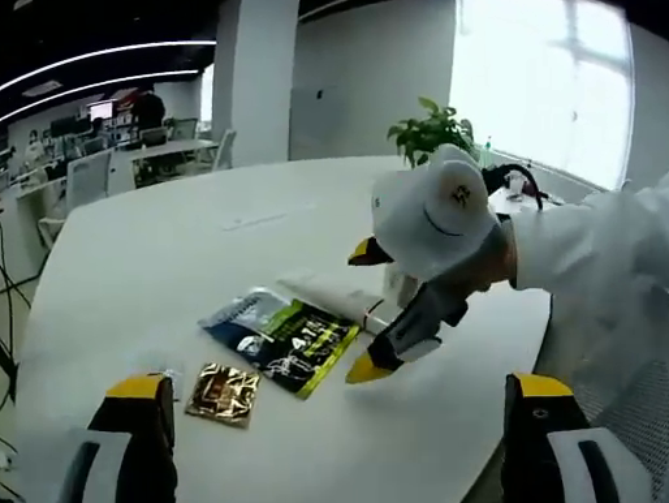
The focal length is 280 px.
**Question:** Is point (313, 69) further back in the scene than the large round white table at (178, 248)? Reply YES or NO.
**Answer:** YES

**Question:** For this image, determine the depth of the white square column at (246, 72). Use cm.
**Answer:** Close to 237.7 cm.

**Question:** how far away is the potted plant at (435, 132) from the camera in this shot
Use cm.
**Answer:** It's about 94.3 cm away.

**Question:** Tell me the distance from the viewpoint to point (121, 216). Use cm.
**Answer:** About 59.0 cm.

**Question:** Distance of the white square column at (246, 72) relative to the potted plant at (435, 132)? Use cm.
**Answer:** roughly 241.8 cm

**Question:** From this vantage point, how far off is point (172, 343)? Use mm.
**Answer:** 270 mm or so.

